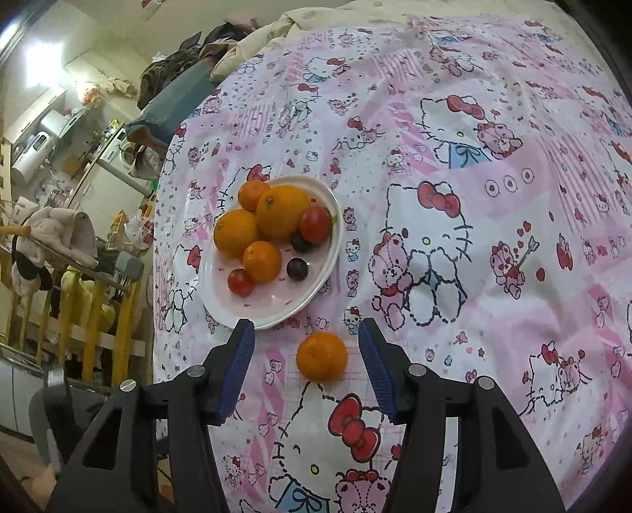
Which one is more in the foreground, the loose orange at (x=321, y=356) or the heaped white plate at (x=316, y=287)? The loose orange is in front.
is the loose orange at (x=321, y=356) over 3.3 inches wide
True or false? false
